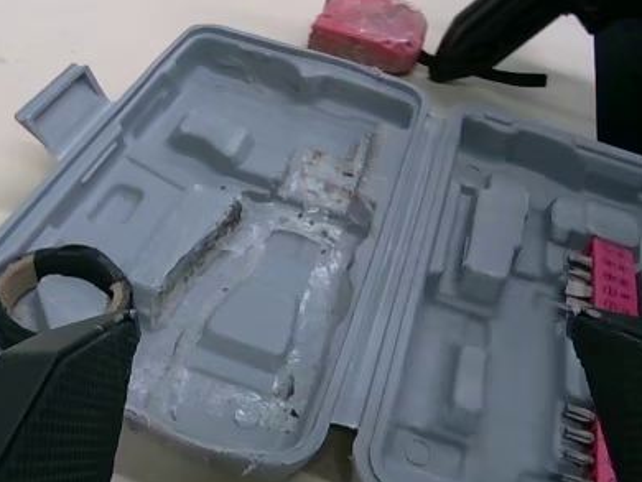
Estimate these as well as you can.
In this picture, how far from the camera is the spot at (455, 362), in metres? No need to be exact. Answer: 0.20
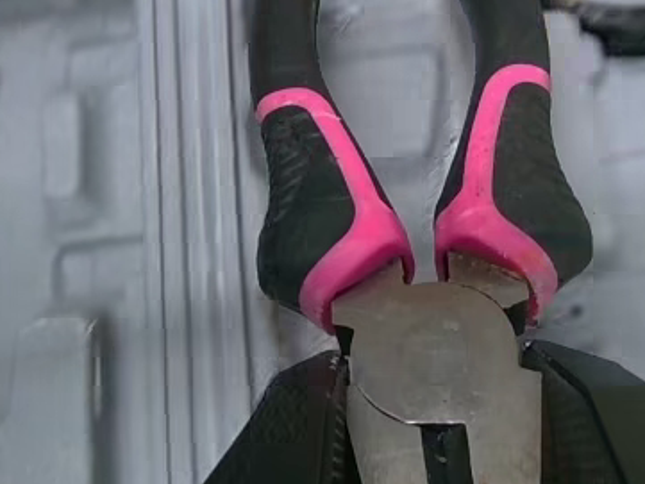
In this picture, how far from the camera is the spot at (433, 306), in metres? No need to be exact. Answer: 0.09
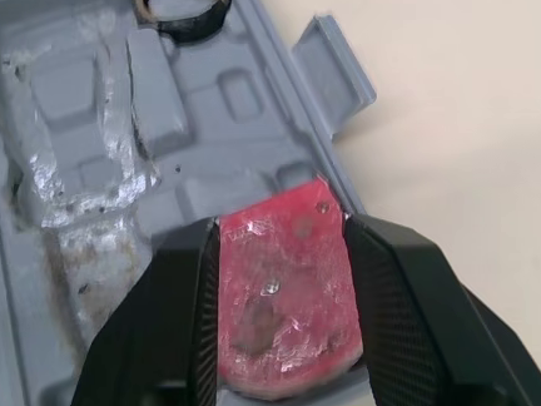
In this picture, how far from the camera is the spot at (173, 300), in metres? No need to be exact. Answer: 0.07
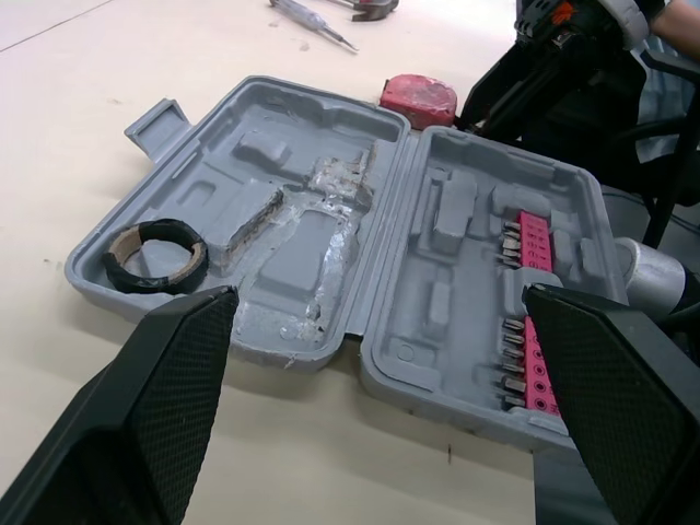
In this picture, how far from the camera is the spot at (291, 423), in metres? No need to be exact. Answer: 0.16
